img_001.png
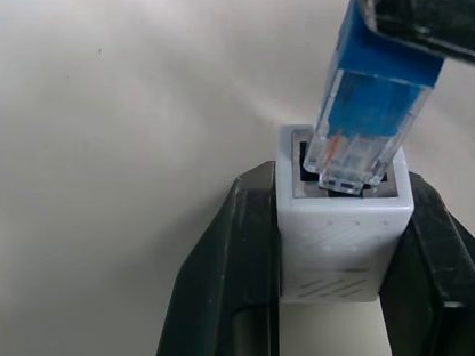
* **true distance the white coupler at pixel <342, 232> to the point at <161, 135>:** 2.0in
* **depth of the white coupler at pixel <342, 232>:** 2.8in
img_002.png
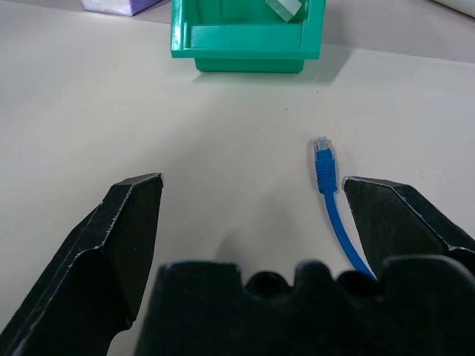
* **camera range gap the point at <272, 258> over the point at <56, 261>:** 3.2in
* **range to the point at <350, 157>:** 7.1in
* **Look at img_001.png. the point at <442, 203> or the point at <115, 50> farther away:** the point at <115, 50>
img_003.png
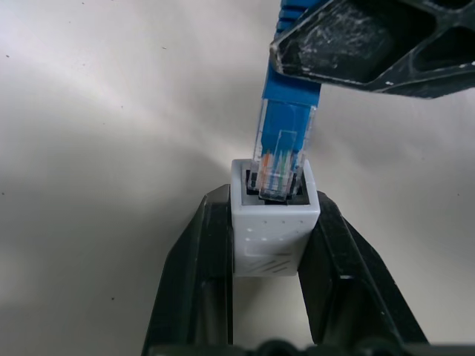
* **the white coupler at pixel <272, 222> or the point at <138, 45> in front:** the white coupler at pixel <272, 222>
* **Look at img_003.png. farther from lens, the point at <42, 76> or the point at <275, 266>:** the point at <42, 76>
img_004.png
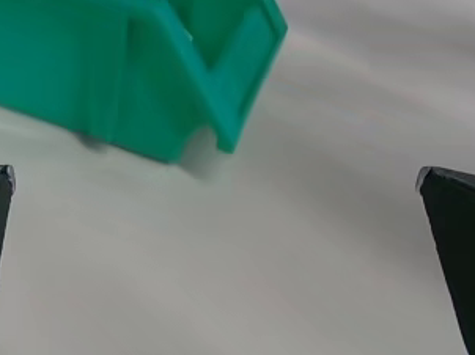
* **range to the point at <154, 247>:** 8.9in
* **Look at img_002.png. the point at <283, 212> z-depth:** 6.2in
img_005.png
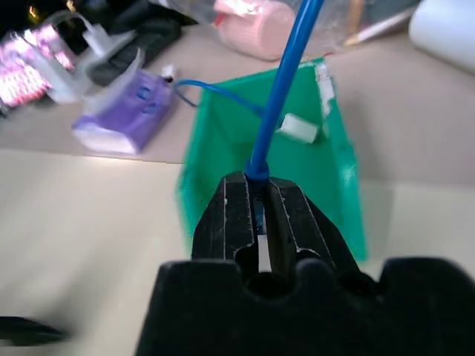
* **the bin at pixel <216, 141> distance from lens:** 10.5in
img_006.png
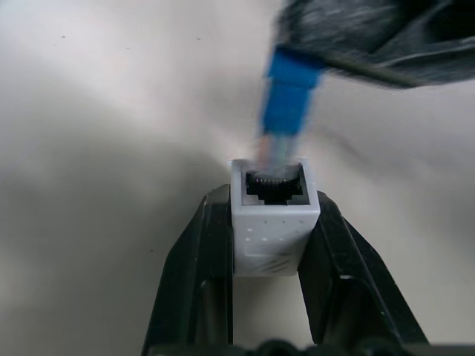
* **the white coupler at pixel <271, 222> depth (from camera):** 2.8in
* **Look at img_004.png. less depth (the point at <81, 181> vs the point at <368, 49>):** the point at <81, 181>
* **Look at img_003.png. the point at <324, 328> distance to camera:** 2.6in
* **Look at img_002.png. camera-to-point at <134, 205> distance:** 2.9in
